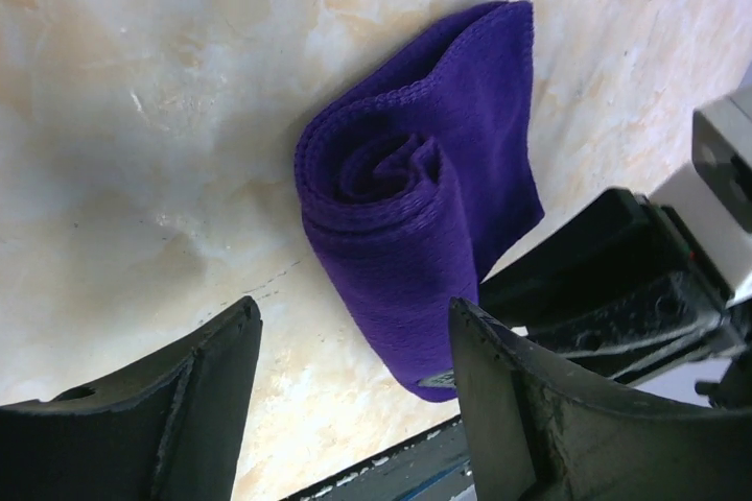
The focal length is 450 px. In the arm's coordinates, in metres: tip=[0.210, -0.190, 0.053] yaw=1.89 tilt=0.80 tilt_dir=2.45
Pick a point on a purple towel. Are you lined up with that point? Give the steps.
Purple towel: at (418, 190)
Where the gripper would land if lowered vertically: (278, 259)
Error right in the image ~ 0.010 m
Error up in the image ~ 0.043 m
Image right, in the arm's axes = (cos(yaw), sin(yaw)) = (cos(1.89), sin(1.89)) = (-0.314, 0.949)
Image up, in the arm's axes = (-sin(yaw), cos(yaw)) = (-0.949, -0.314)
Move = error right * image right + error up * image up = 0.010 * (-0.314, 0.949) + 0.043 * (-0.949, -0.314) = (-0.044, -0.004) m
New position = tip + move = (0.210, -0.190) + (-0.044, -0.004) = (0.166, -0.194) m
Length of the move = sqrt((-0.044)**2 + (-0.004)**2) = 0.044 m
Lined up (within 0.02 m)? 0.044 >= 0.02, so no
